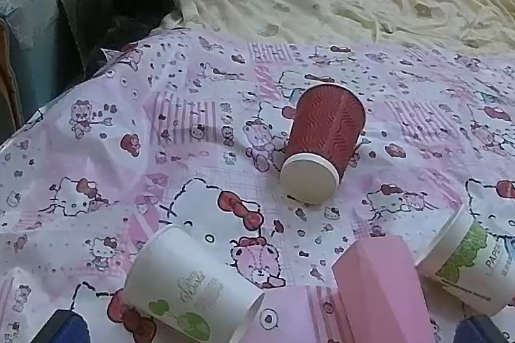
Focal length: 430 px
Q: Listing them right to left as the camera sees them, which should I name first, the red ribbed paper cup near (327, 127) or the white cup near (180, 285)?
A: the red ribbed paper cup
Q: Should a gripper that must stay clear of the red ribbed paper cup near (327, 127) avoid moving right from the white cup near (180, 285), as seen by the camera?
A: yes
